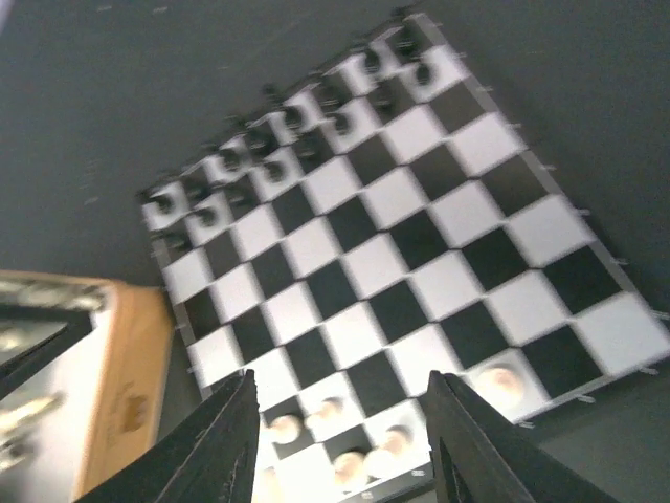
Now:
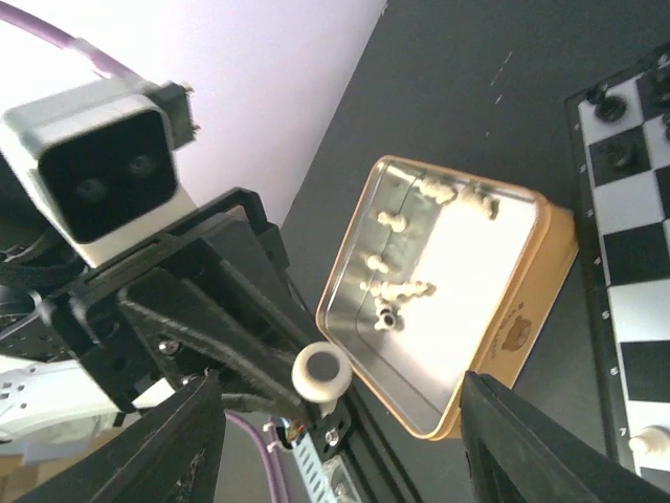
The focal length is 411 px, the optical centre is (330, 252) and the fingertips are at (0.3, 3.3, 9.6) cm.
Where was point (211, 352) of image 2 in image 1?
out of view
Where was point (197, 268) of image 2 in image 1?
out of view
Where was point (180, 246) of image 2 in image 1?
out of view
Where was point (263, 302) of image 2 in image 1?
out of view
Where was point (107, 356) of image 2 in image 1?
out of view
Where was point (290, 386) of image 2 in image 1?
out of view
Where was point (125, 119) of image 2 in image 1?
out of view
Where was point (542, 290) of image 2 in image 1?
[148, 364]
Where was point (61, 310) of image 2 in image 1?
out of view
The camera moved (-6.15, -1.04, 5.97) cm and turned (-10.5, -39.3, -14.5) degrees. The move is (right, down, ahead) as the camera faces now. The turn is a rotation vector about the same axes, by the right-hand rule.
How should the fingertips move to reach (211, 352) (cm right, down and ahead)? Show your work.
In image 1: out of view, so can't triangulate
Depth ~ 13.9 cm
Right of the camera = (x - centre x) * depth / focal length = (211 - 330) * 13.9 / 411 = -4.0 cm
Down from the camera = (y - centre y) * depth / focal length = (352 - 252) * 13.9 / 411 = 3.4 cm
Offset = (right, down, depth) - fingertips = (-4.0, 3.4, 13.9) - (0.3, 3.3, 9.6) = (-4.3, 0.1, 4.3) cm
Between the fingers? no
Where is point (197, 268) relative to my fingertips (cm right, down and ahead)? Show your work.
In image 1: out of view, so can't triangulate
Depth ~ 17.0 cm
Right of the camera = (x - centre x) * depth / focal length = (197 - 330) * 17.0 / 411 = -5.5 cm
Down from the camera = (y - centre y) * depth / focal length = (268 - 252) * 17.0 / 411 = 0.7 cm
Offset = (right, down, depth) - fingertips = (-5.5, 0.7, 17.0) - (0.3, 3.3, 9.6) = (-5.8, -2.6, 7.4) cm
Between the fingers? no
